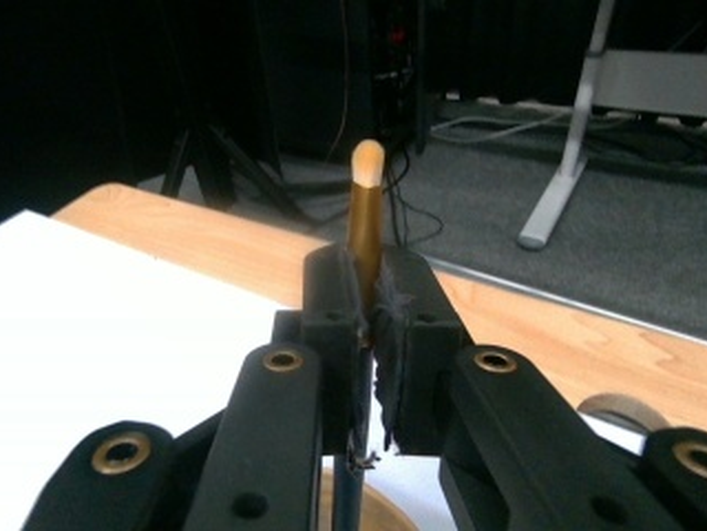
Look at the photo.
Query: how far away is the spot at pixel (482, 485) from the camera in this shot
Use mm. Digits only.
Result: 71
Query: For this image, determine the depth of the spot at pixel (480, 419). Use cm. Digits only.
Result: 6.5
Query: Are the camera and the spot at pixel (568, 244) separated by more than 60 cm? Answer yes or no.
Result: yes
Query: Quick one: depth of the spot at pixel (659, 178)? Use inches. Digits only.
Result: 62.4
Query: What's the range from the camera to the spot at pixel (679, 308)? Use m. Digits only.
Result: 1.177
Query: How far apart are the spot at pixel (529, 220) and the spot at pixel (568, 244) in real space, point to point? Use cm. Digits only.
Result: 12.4
